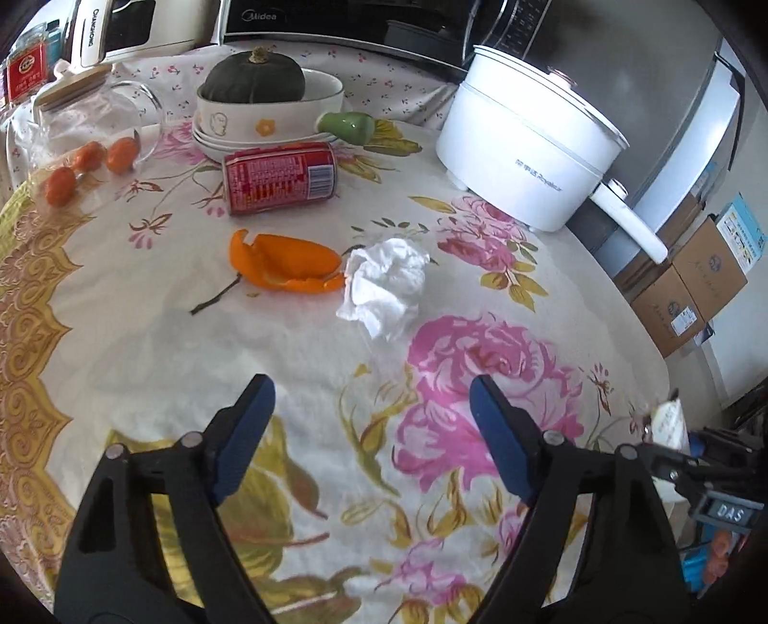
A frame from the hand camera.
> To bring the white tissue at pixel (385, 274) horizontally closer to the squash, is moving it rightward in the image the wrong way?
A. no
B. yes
B
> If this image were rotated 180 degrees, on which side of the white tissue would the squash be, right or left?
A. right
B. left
A
